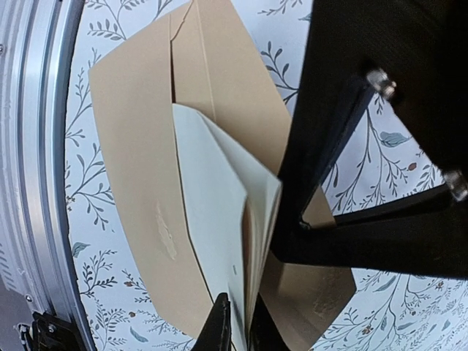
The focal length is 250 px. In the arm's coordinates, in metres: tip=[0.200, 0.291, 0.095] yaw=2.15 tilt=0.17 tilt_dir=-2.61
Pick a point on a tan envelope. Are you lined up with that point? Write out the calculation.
Tan envelope: at (195, 58)
Spot straight below the gripper: (238, 301)
Gap right in the picture: about -0.013 m
Gap up in the picture: about 0.093 m
Picture right, in the arm's axes = (cos(yaw), sin(yaw)) = (cos(2.15), sin(2.15)) = (-0.547, 0.837)
Picture up, in the arm's axes = (-sin(yaw), cos(yaw)) = (-0.837, -0.547)
Move = gap right * picture right + gap up * picture up = -0.013 * (-0.547, 0.837) + 0.093 * (-0.837, -0.547) = (-0.071, -0.062) m
Target = tip + move = (0.200, 0.291) + (-0.071, -0.062) = (0.129, 0.229) m
Length of the move = sqrt((-0.071)^2 + (-0.062)^2) = 0.094 m
Lined up (within 0.02 m)? 0.094 >= 0.02, so no
